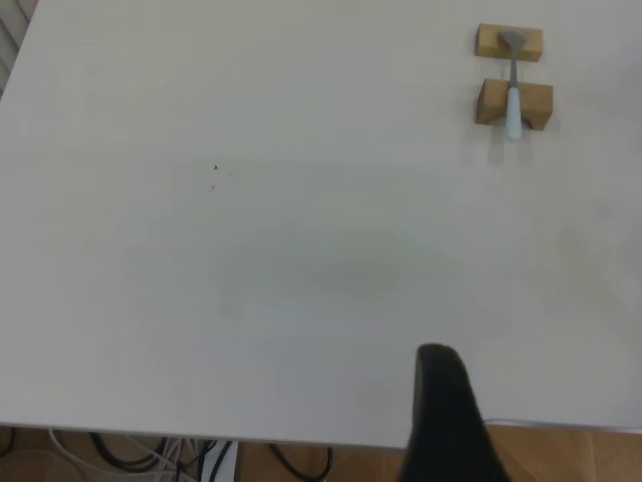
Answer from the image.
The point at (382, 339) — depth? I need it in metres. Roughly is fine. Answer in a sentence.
The depth at the point at (382, 339) is 0.49 m.
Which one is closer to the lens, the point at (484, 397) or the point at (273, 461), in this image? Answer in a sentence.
Looking at the point at (484, 397) and the point at (273, 461), the camera sits closer to the point at (484, 397).
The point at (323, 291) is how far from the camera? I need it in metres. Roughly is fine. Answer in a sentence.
The depth at the point at (323, 291) is 0.51 m.
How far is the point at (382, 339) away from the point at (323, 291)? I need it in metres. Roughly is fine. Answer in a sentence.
From the point at (382, 339) to the point at (323, 291) it is 0.06 m.
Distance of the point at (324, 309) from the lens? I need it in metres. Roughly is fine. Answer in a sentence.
Seen from the camera, the point at (324, 309) lies at a depth of 0.50 m.
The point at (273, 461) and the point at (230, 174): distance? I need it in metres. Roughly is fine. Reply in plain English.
Straight-line distance, the point at (273, 461) to the point at (230, 174): 0.85 m.
